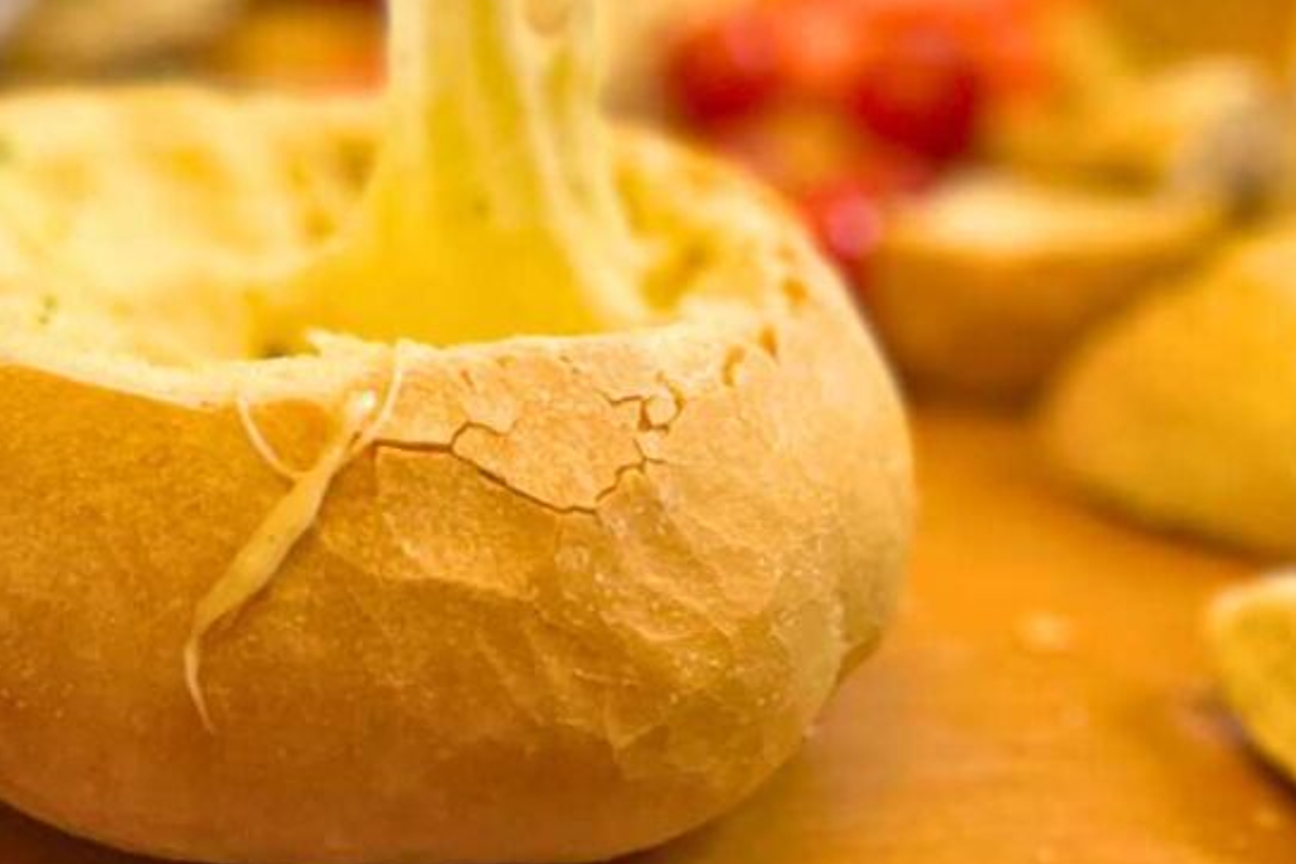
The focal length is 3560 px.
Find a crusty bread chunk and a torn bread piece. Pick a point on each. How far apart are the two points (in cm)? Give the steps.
Crusty bread chunk: at (1020, 275), depth ≈ 60.0 cm
Torn bread piece: at (1239, 392), depth ≈ 56.5 cm
Difference across the image ≈ 3.1 cm
Depth difference = 60.0 - 56.5 = 3.5 cm
Distance = √(difference across the image² + depth difference²) = √(3.1² + 3.5²) = 4.7 cm
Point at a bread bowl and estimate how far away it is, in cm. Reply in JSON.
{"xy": [304, 500], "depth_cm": 45.7}
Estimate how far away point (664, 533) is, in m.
0.46
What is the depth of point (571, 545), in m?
0.46
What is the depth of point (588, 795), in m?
0.46
